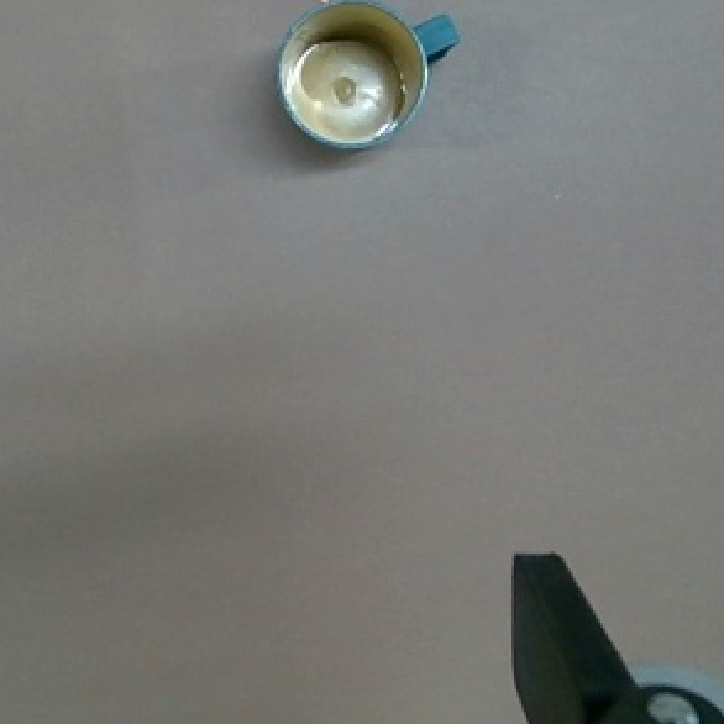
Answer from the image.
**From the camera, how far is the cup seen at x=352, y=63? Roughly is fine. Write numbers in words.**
sixty centimetres

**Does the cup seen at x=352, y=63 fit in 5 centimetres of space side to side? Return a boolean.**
false

